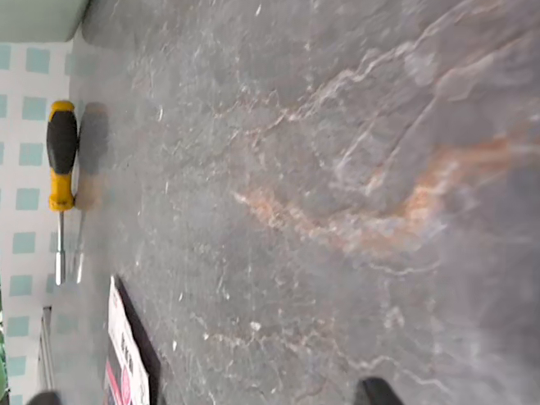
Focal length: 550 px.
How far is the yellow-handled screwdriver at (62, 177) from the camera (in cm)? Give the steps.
Actual size ≈ 20.1 cm
Opposite edges: (62, 101), (62, 284)
Size in the image = 284 - 101 = 183 px
Depth = focal length · actual size / size in the image = 550 · 20.1 / 183 = 60.4 cm
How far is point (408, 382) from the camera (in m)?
0.12
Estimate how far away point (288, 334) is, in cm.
17.1
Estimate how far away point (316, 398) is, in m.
0.16
